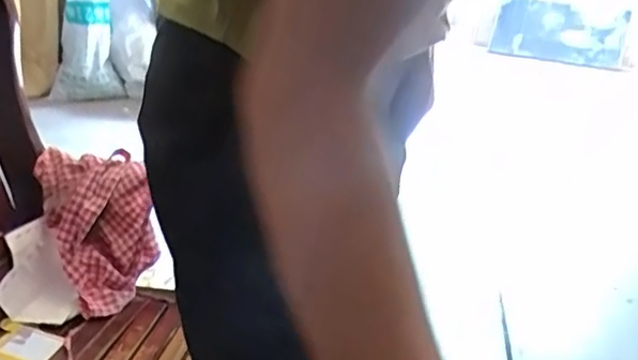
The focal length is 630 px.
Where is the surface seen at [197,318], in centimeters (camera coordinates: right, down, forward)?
(-11.2, 12.8, 57.7)

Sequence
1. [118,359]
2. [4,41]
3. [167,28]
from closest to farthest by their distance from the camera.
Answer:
[167,28]
[118,359]
[4,41]

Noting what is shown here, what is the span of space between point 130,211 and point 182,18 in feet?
2.490

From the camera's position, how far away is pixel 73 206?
1.209m

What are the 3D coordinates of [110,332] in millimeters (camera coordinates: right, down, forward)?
(-376, 276, 1133)

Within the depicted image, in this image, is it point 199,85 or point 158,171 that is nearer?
point 199,85

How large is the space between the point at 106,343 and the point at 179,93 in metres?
0.711

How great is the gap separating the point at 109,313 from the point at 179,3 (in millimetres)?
795

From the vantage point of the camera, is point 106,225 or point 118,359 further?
point 106,225

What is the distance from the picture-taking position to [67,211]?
1.206m

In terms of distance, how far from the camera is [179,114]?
1.786 feet

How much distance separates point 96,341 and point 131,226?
0.751 feet

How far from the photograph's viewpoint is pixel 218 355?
1.874 ft

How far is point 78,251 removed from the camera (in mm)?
1198

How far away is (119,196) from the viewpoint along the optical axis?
121.7cm

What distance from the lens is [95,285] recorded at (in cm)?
119.1

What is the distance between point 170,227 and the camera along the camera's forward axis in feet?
1.926

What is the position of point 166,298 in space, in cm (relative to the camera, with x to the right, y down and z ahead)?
(-30.4, 23.5, 124.7)

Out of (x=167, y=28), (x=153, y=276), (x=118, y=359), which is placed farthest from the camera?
(x=153, y=276)

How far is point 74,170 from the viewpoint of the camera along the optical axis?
1.228m

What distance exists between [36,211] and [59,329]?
9.34 inches

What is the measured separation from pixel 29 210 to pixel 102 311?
0.799 feet

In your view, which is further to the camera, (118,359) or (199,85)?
(118,359)
